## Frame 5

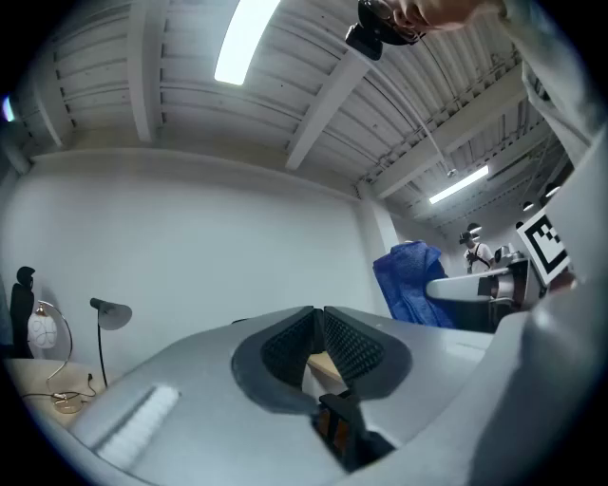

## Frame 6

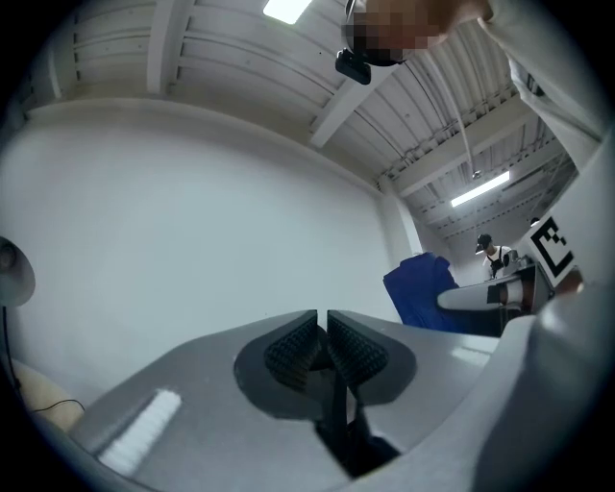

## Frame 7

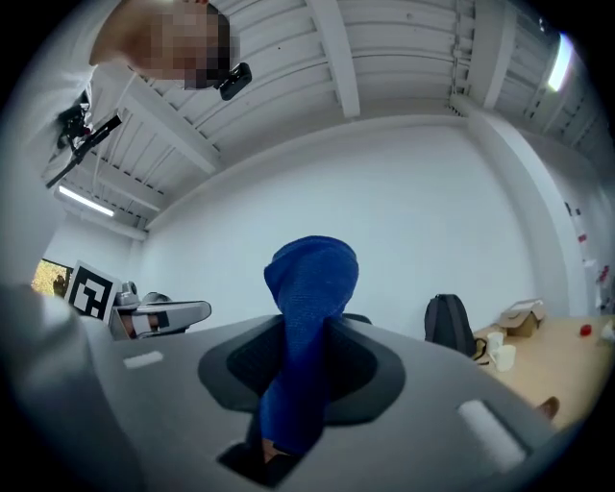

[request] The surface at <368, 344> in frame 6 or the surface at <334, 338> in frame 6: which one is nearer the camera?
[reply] That's the surface at <368, 344> in frame 6.
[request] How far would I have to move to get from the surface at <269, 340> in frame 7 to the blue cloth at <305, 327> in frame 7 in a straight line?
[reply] About 27 millimetres, straight-line.
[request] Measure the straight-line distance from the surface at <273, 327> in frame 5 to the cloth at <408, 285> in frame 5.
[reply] Around 170 millimetres.
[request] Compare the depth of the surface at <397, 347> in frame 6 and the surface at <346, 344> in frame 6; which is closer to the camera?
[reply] Should be the surface at <397, 347> in frame 6.
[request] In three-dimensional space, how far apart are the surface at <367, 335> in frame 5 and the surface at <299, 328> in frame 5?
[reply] The distance is about 44 millimetres.
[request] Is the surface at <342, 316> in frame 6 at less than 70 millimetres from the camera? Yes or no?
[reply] no
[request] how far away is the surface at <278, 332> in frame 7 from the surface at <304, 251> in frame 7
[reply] They're about 60 millimetres apart.
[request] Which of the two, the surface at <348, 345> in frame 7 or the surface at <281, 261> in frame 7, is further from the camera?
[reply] I think the surface at <281, 261> in frame 7.
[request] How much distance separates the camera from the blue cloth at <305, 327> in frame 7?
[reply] Roughly 93 millimetres from the viewpoint.
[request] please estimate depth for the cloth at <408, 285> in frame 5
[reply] 155 millimetres or so.
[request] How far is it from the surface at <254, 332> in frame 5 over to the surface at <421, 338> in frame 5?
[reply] Close to 87 millimetres.
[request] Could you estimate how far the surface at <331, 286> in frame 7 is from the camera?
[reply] Maybe 102 millimetres.
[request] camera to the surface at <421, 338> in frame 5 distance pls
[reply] It's roughly 52 millimetres from the lens.
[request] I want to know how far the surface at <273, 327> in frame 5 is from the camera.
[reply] Somewhere near 73 millimetres.
